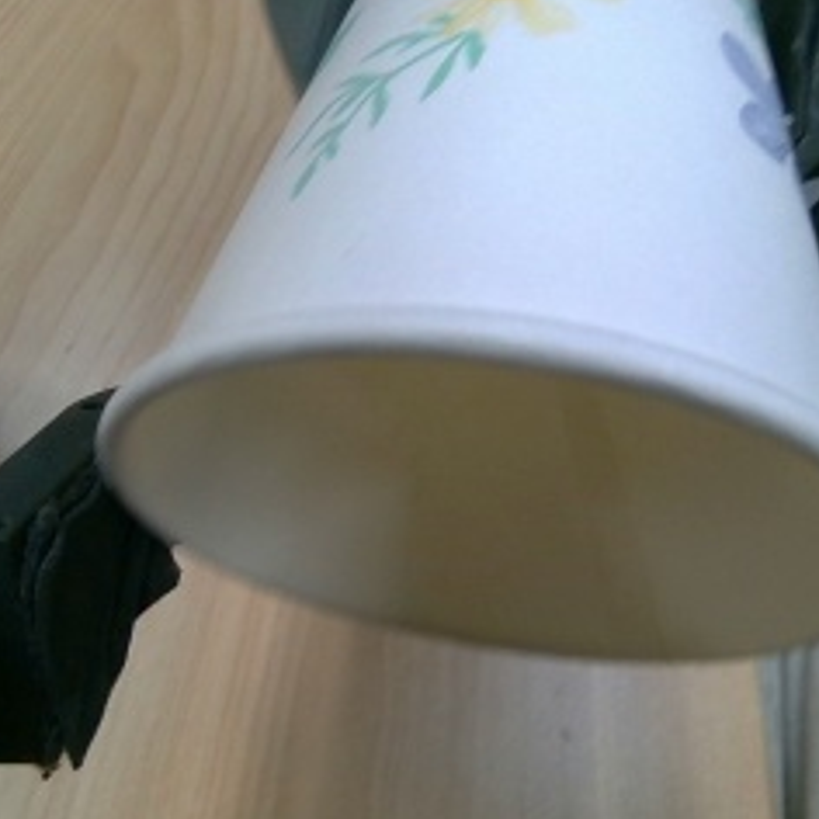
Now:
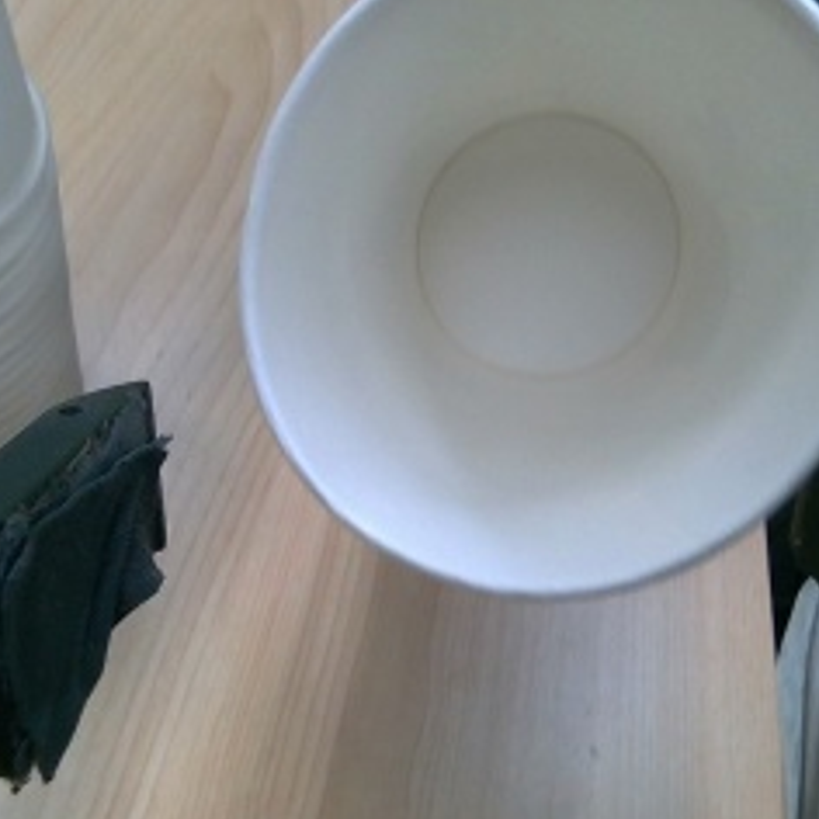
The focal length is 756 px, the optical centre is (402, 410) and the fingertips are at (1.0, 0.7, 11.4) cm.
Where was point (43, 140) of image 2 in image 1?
out of view
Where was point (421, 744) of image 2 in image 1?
[379, 743]
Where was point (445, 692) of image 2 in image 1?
[402, 686]
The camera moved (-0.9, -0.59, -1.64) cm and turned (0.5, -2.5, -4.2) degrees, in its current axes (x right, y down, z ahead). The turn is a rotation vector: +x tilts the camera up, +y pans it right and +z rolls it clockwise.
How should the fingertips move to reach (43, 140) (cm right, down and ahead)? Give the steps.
Match in image 1: out of view, so can't triangulate
Depth by eye ~ 14.1 cm
Right of the camera = (x - centre x) * depth / focal length = (43 - 402) * 14.1 / 756 = -6.7 cm
Down from the camera = (y - centre y) * depth / focal length = (140 - 410) * 14.1 / 756 = -5.0 cm
Offset = (right, down, depth) - fingertips = (-6.7, -5.0, 14.1) - (1.0, 0.7, 11.4) = (-7.7, -5.7, 2.7) cm
Would the fingertips close on that exact spot? no
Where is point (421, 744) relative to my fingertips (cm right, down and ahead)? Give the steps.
Match in image 1: (379, 743)
Lens distortion: small
With the camera's turn undone = (379, 743) rotated by (-0.5, 2.5, 4.2) degrees = (387, 749)
Parallax in x = 387 - 421 = -34 px
Pixels from centre = 387 - 402 = -15 px
Depth = (focal length * move right - pixels from centre * move ahead) / parallax = (756 * (-0.9) - (-15) * (-1.64)) / (-34) = (-680.4 - 24.6) / (-34) = -705 / (-34) = 20.7 cm
Right of the camera = (x - centre x) * depth / focal length = (421 - 402) * 20.7 / 756 = 0.5 cm
Down from the camera = (y - centre y) * depth / focal length = (744 - 410) * 20.7 / 756 = 9.1 cm
Offset = (right, down, depth) - fingertips = (0.5, 9.1, 20.7) - (1.0, 0.7, 11.4) = (-0.5, 8.4, 9.3) cm
Would the fingertips close on that exact spot? no
